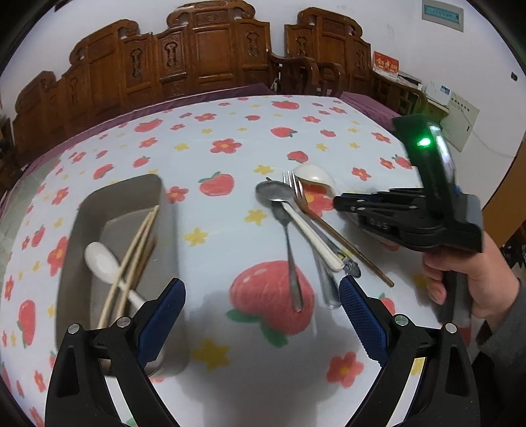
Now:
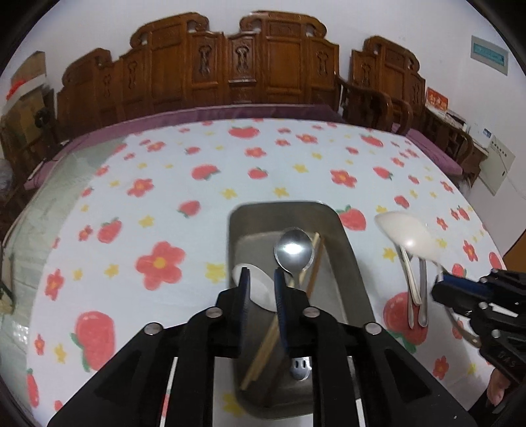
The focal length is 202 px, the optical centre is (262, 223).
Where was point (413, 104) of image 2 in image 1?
[357, 69]
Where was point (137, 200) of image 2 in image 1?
[56, 207]
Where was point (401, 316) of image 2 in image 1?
[260, 293]
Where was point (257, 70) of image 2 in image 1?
[186, 62]
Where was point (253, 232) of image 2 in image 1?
[114, 214]
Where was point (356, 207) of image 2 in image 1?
[228, 172]
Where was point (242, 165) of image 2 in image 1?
[132, 157]
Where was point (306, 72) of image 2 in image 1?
[237, 55]
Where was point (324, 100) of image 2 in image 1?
[258, 79]
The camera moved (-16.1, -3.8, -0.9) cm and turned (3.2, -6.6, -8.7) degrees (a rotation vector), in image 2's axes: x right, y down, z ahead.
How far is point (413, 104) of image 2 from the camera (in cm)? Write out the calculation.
Same point in image 1: (357, 69)
Lens distortion: too large to triangulate
Depth: about 100.9 cm
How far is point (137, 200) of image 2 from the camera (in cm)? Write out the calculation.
Same point in image 1: (56, 207)
Lens distortion: too large to triangulate
Depth: about 30.2 cm
